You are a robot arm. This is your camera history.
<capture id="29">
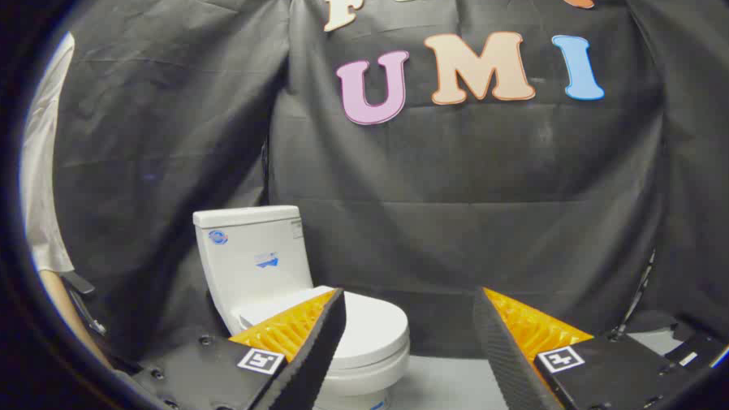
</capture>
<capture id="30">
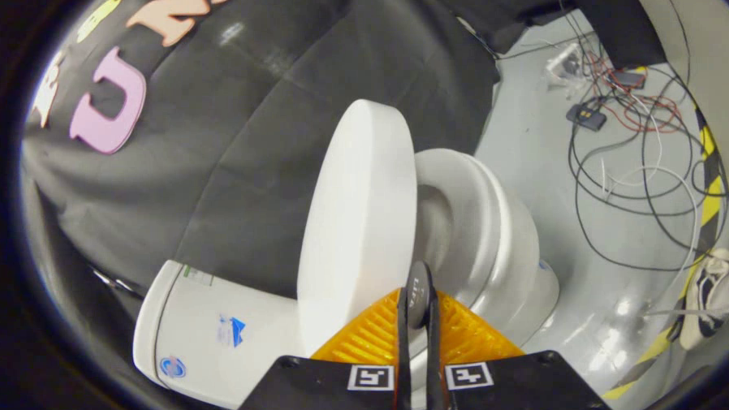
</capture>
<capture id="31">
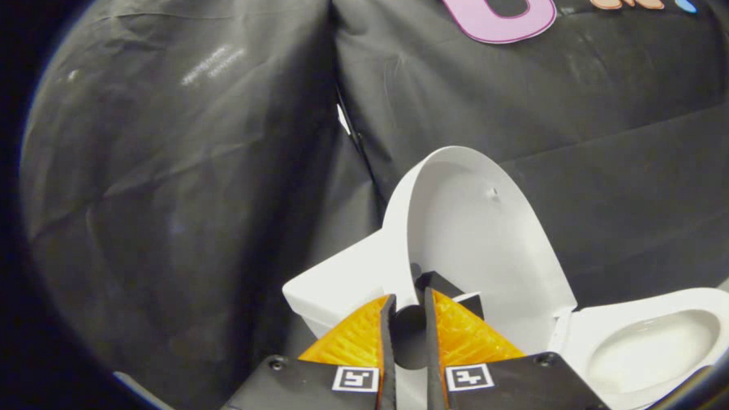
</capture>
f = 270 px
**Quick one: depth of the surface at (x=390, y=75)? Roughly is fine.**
~576 mm

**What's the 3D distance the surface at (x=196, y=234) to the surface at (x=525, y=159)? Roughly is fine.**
~652 mm

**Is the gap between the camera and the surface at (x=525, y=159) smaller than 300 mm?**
no

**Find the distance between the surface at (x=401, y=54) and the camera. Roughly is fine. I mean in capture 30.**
~700 mm

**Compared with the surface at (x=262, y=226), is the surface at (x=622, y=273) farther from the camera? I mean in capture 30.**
no

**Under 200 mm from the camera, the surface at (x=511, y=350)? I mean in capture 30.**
yes

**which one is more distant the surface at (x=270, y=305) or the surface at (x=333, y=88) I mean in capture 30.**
the surface at (x=333, y=88)

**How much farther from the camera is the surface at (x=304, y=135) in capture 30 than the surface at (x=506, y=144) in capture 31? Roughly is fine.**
144 mm

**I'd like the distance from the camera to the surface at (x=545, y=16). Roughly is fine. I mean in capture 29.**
~544 mm

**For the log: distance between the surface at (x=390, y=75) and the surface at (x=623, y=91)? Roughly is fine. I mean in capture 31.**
~578 mm

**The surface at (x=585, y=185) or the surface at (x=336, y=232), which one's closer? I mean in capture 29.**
the surface at (x=585, y=185)

